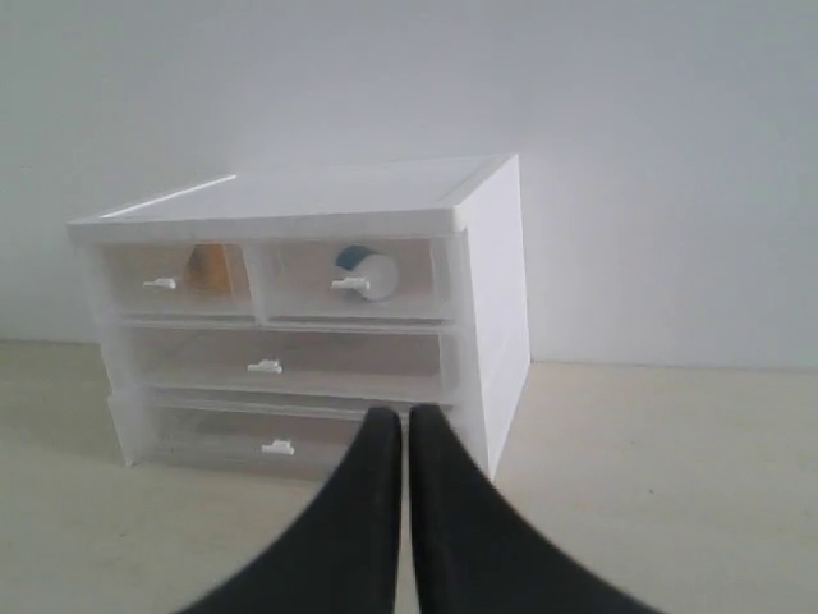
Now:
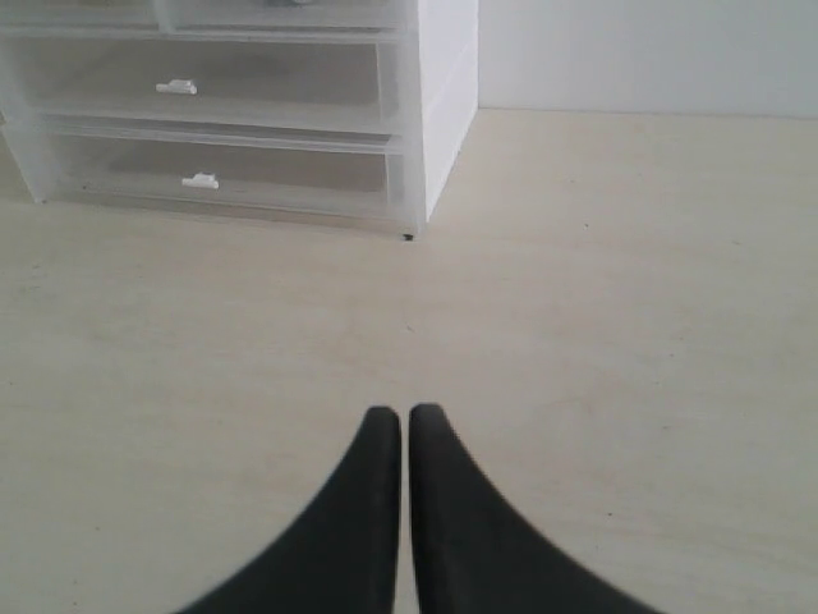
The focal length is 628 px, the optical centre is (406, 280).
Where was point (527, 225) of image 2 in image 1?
[589, 491]
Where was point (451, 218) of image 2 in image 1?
[513, 481]
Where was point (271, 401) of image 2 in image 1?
out of view
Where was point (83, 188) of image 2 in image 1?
[171, 452]
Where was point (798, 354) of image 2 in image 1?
out of view
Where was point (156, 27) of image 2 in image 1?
[252, 319]
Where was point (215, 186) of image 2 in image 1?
[291, 452]
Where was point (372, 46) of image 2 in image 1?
[435, 336]
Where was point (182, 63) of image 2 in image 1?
[271, 347]
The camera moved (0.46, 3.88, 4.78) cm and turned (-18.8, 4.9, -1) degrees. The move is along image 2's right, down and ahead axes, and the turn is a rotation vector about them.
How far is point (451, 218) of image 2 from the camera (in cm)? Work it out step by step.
Same point in image 1: (513, 481)
Lens distortion: small
Corrected for the turn = (513, 481) rotated by (18.8, -4.9, 1) degrees = (453, 269)
Disparity in y = 269 − 218 = 51 px
Pixels from centre = 269 − 280 = -11 px
Depth = (focal length × move down − pixels from centre × move ahead) / disparity = (628 × 3.88 − (-11) × 4.78) / 51 = (2436.64 − (-52.58)) / 51 = 2489.22 / 51 = 48.8 cm
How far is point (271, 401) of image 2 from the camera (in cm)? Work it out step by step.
Same point in image 1: out of view, so can't triangulate
Depth by eye ≈ 35.4 cm
